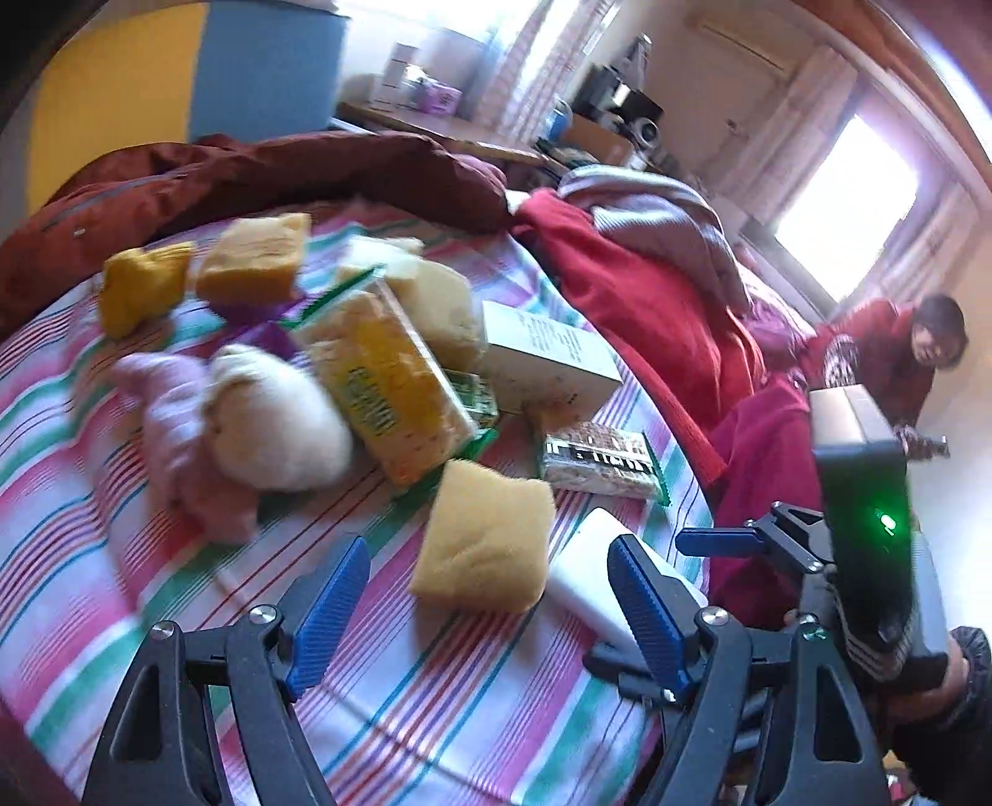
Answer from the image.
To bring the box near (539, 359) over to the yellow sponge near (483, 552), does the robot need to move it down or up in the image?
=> down
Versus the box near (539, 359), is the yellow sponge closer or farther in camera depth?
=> closer
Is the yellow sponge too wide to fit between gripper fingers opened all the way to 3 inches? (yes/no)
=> no
